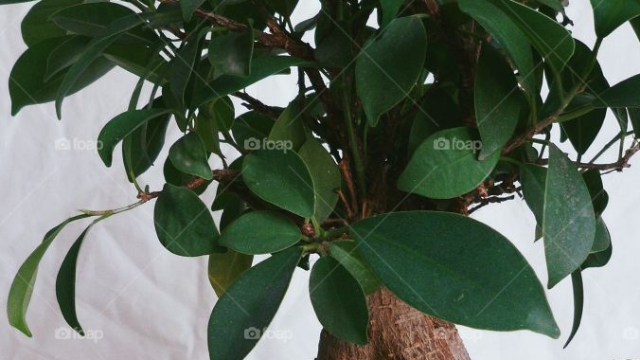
[request] Distance of the spot at (249,311) from camera < 30 centimetres?
[reply] No.
[request] Distance of the green leaf at (447,277) from camera < 20 centimetres?
[reply] No.
[request] Distance of the spot at (85,4) from camera < 91 centimetres?
[reply] Yes.
[request] Distance of the spot at (222,124) from camera < 85 centimetres?
[reply] Yes.
[request] Distance of the spot at (501,117) from camera < 29 centimetres?
[reply] No.
[request] Any idea how far the green leaf at (447,277) is from the spot at (501,117)? Don't use digits.
[reply] Six centimetres.
